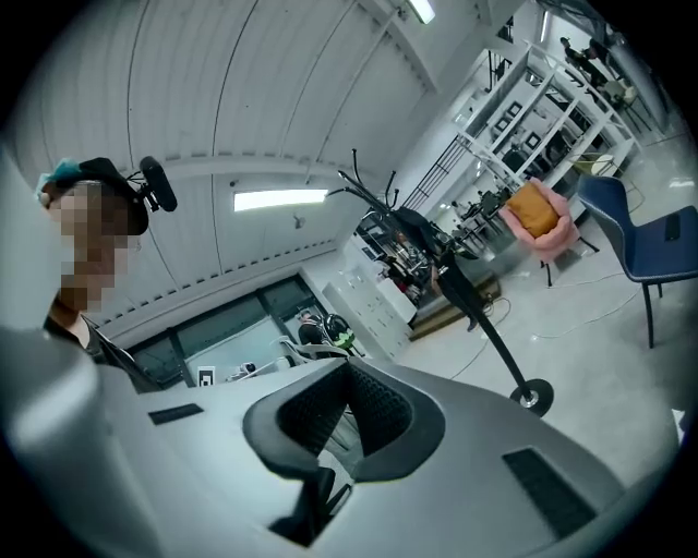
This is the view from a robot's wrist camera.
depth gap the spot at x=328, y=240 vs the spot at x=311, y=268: 1.8 ft.
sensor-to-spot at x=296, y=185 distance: 6.8 ft.
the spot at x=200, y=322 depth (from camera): 7.3 ft.
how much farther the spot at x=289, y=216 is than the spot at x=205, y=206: 3.7 ft.
